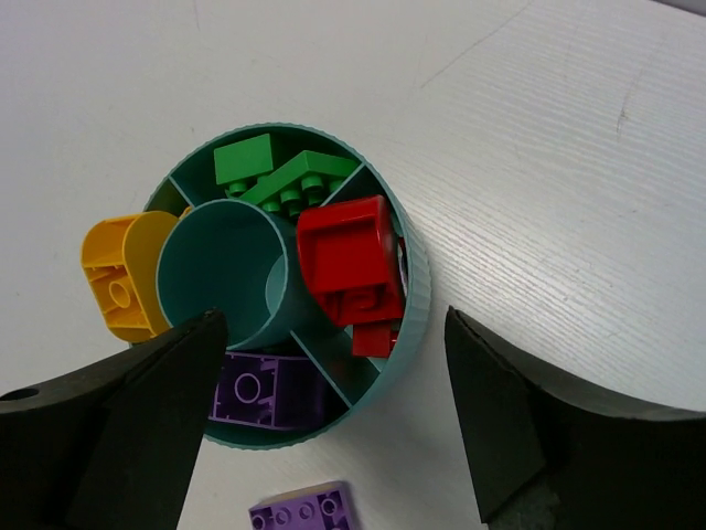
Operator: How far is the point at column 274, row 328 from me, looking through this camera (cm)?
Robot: 17.0
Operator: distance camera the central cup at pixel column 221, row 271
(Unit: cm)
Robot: 21.2
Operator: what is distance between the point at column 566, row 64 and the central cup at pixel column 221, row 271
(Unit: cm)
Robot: 23.4
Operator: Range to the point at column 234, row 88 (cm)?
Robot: 33.0
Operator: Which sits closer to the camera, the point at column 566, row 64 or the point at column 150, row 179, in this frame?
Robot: point at column 566, row 64
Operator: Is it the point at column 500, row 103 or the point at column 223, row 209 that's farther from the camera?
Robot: point at column 500, row 103
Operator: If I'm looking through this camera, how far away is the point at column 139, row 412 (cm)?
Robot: 9.1
